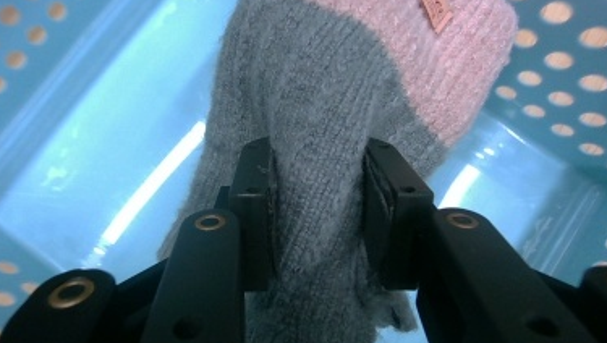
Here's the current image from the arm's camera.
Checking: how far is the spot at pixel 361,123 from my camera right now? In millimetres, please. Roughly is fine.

98 mm.

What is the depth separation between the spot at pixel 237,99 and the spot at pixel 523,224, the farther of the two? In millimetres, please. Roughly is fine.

58 mm.

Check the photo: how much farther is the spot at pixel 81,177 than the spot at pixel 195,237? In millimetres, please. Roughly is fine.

106 mm.

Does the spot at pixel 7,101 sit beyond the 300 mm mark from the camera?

No.

